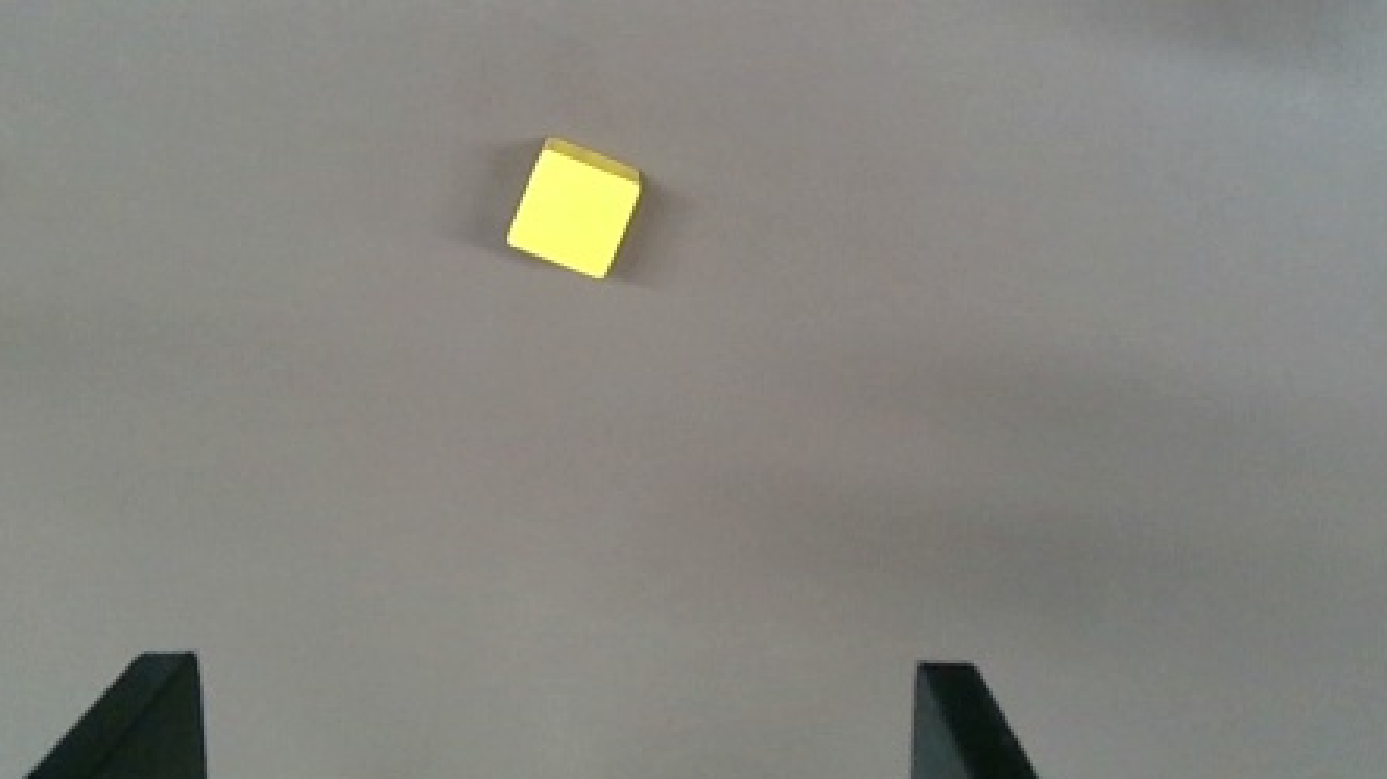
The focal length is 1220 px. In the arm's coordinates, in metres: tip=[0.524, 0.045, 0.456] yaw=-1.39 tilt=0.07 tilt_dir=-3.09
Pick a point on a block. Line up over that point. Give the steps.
Block: at (574, 208)
Where the gripper would land: (625, 218)
Error right in the picture ~ -0.024 m
Error up in the picture ~ 0.004 m
Picture right, in the arm's axes = (cos(yaw), sin(yaw)) = (cos(-1.39), sin(-1.39)) = (0.180, -0.984)
Picture up, in the arm's axes = (-sin(yaw), cos(yaw)) = (0.984, 0.180)
Move = error right * picture right + error up * picture up = -0.024 * (0.180, -0.984) + 0.004 * (0.984, 0.180) = (0.000, 0.024) m
New position = tip + move = (0.524, 0.045) + (0.000, 0.024) = (0.524, 0.069) m
Length of the move = sqrt(0.000**2 + 0.024**2) = 0.024 m
Lined up before moving (within 0.02 m)? 0.024 >= 0.02, so no
